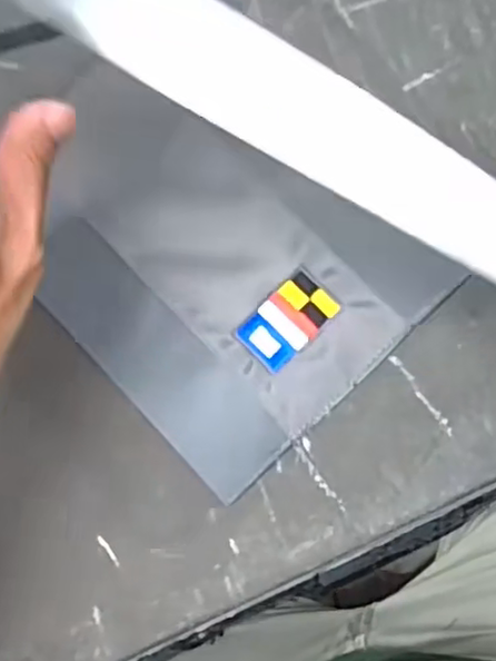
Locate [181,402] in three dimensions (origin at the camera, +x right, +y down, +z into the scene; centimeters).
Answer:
(-3.2, 4.0, 37.6)

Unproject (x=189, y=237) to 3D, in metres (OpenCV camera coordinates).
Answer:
(-0.028, -0.044, 0.399)

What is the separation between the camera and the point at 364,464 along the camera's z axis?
34.6 centimetres

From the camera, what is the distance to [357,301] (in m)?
0.364

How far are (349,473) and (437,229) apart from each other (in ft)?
0.416

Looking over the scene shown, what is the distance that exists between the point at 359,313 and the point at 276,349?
46 millimetres

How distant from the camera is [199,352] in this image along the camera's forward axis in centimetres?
37.9

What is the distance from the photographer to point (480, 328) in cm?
35.2

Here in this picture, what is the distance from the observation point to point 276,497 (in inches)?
13.86

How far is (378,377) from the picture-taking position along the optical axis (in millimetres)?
356

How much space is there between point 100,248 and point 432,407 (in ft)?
0.636

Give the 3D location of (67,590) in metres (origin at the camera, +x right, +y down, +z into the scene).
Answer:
(-0.091, 0.135, 0.363)

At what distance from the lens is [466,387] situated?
346 mm

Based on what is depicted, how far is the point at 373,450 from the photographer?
347mm

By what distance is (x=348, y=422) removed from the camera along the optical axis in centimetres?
35.3
